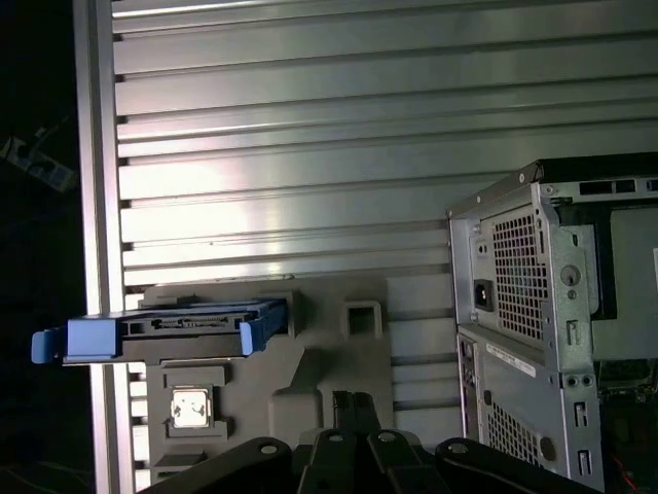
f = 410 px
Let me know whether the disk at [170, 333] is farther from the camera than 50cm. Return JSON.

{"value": false}

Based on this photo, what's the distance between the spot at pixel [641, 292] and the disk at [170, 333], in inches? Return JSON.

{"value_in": 10}

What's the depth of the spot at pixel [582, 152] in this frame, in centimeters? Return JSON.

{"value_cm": 37}

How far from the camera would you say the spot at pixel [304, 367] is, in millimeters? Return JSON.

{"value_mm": 289}

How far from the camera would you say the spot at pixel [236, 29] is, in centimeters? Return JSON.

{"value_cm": 38}

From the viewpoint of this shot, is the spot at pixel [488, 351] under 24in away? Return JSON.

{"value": true}

